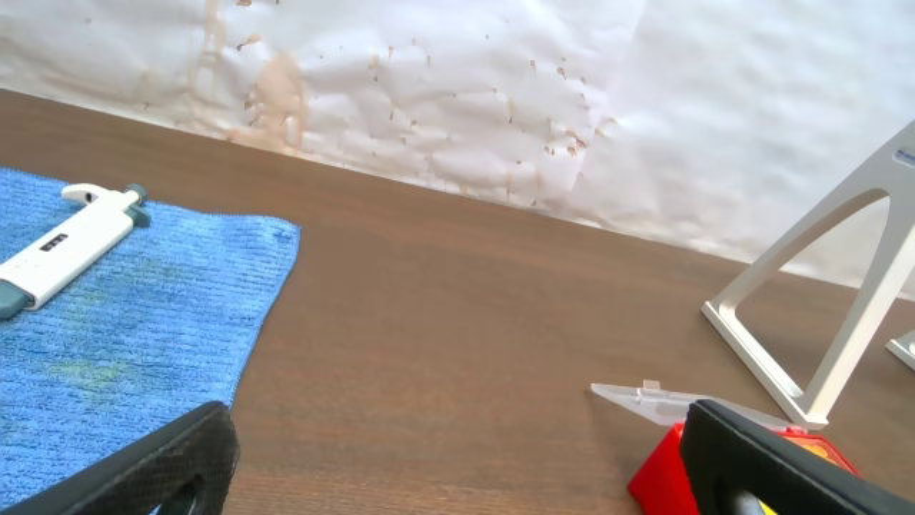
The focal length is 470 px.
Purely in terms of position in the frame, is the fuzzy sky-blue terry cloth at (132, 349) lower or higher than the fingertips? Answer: higher
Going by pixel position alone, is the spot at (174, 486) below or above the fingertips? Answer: below
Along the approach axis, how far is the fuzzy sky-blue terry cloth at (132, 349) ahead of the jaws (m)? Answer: 0.142 meters
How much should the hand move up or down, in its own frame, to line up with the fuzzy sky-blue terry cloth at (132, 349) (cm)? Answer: down: 10.0 centimeters
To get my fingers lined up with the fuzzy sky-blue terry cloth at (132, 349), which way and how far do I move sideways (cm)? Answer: left: 20.2 centimeters
